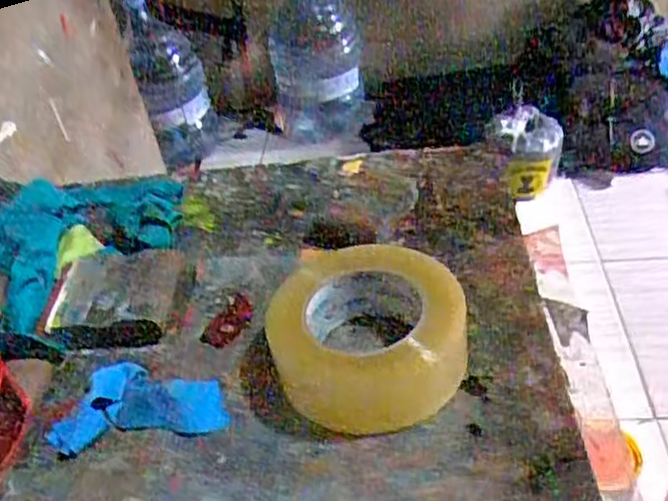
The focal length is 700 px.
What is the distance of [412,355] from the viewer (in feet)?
1.532

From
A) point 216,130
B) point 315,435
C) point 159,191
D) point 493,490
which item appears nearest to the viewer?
point 493,490

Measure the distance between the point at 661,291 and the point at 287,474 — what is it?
3.691 feet

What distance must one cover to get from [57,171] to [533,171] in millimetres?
1026

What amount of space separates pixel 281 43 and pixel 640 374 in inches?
43.30

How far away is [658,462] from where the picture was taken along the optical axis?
3.687 feet

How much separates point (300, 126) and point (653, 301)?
1068 millimetres

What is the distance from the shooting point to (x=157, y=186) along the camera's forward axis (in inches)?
26.11

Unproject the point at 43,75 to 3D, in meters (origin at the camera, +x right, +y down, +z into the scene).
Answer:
(-0.376, -0.227, 0.893)

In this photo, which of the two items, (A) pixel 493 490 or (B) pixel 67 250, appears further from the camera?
(B) pixel 67 250

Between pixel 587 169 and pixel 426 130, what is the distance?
0.393 metres

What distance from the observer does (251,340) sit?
0.512m

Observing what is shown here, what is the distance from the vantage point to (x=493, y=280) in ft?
1.749

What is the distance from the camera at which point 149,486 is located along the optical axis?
431mm

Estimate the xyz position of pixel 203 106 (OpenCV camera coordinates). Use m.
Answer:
(-0.354, -0.390, 1.879)

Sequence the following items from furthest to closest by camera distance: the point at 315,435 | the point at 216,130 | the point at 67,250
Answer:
the point at 216,130, the point at 67,250, the point at 315,435

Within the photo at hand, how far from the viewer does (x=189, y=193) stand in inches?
26.38

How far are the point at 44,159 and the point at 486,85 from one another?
35.65 inches

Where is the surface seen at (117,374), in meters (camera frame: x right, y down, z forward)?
(-0.153, 0.088, 0.490)

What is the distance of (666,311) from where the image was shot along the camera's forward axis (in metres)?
1.302

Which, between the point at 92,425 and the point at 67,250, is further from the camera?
the point at 67,250

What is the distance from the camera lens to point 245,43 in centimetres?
173.5

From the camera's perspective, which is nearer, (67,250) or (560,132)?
(67,250)
